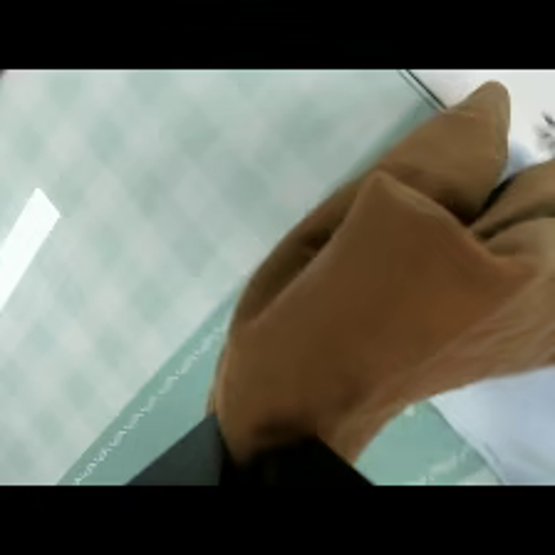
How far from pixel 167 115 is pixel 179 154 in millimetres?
41

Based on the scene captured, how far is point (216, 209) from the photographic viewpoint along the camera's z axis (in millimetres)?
560

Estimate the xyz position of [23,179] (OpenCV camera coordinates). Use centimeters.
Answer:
(-25.5, -15.1, 66.6)

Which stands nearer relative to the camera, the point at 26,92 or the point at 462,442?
the point at 462,442

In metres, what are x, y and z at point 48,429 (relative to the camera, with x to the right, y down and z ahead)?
(-0.242, 0.153, 0.713)

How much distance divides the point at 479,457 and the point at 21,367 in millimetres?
536

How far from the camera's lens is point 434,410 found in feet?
1.621

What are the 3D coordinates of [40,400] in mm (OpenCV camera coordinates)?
(-250, 115, 710)

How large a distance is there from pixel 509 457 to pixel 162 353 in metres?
0.348

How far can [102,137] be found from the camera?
0.607 meters

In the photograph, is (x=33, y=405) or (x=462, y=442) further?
(x=33, y=405)

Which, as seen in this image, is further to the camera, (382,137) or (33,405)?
(33,405)

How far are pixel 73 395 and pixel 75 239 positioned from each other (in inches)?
7.41

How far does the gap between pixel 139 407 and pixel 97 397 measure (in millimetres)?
60

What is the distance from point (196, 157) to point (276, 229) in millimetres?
110

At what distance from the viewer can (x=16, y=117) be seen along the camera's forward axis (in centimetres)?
65.4

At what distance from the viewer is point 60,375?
0.688m

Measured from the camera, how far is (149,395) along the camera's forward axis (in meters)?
0.633

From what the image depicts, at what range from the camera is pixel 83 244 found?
64.1cm

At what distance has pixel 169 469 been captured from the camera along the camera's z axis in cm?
13.8

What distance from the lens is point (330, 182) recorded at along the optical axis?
1.655ft
